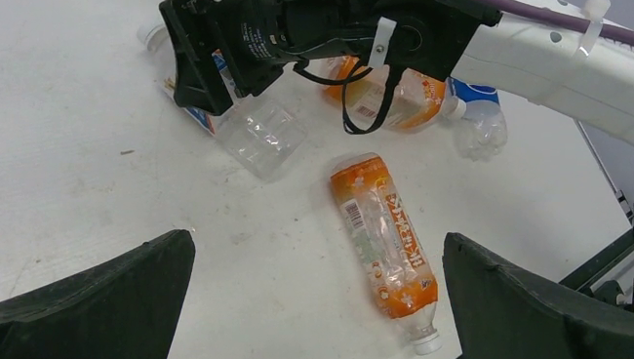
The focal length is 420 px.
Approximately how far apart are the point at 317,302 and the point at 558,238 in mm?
408

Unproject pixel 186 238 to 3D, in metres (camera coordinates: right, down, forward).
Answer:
(-0.045, 0.020, 0.147)

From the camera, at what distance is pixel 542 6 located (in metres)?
0.26

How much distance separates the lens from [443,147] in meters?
0.59

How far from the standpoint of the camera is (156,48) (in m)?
0.47

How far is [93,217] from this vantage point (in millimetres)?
392

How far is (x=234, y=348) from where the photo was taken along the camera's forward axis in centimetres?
39.9

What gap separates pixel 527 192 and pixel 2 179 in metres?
0.65

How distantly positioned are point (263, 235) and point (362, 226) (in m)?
0.11

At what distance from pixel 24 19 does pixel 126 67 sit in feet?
0.33

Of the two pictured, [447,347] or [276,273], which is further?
[447,347]

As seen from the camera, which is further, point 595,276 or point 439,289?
point 595,276

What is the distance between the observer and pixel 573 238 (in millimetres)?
635

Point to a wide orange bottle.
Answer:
[398,99]

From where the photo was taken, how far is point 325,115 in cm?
52.9

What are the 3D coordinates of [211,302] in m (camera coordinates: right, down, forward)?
(-0.101, 0.119, 0.405)

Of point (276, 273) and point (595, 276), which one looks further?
point (595, 276)

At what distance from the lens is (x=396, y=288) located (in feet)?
1.46
